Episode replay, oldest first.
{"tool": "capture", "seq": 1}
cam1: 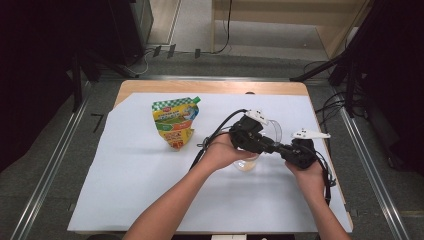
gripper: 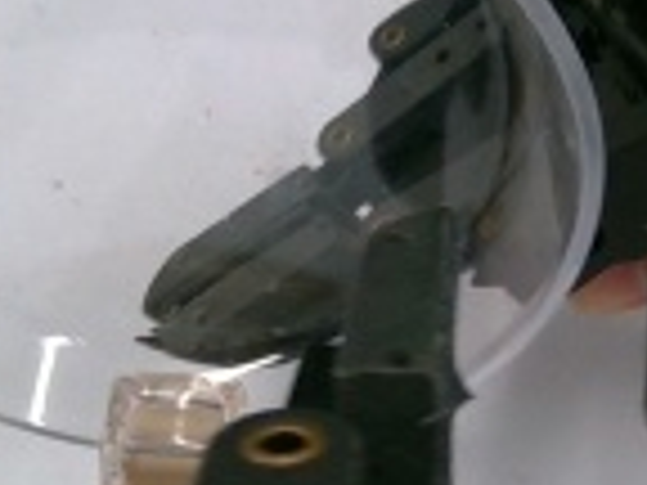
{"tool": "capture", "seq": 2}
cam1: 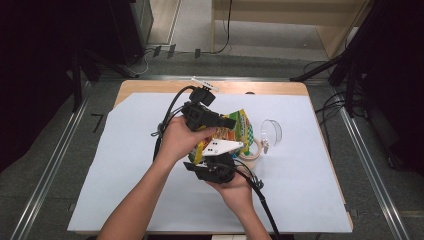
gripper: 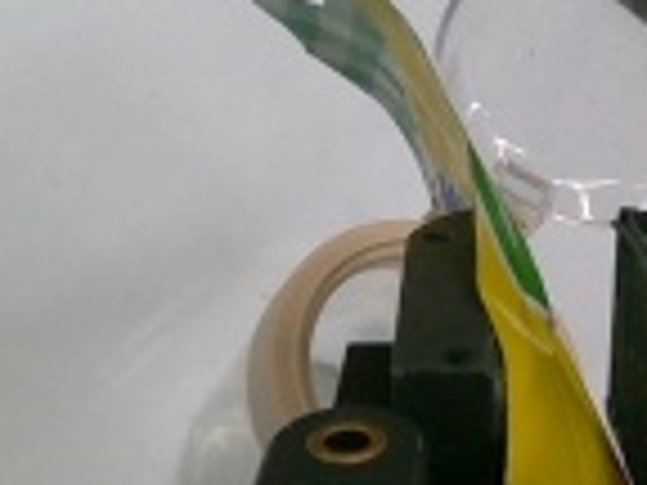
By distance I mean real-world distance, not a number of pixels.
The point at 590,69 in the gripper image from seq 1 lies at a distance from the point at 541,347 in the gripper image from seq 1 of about 0.120 meters.
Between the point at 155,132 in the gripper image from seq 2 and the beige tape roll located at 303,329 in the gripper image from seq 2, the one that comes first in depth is the beige tape roll located at 303,329 in the gripper image from seq 2.
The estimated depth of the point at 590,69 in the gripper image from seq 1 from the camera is 0.158 meters.
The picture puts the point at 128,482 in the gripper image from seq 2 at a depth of 0.281 meters.
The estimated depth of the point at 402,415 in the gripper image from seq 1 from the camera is 0.075 meters.
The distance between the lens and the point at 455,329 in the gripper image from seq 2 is 0.086 meters.
